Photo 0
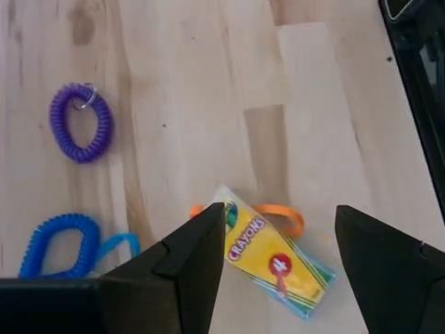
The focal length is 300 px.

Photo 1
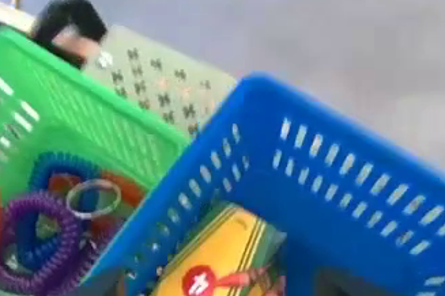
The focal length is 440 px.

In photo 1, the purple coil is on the left.
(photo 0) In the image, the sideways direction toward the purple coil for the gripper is left.
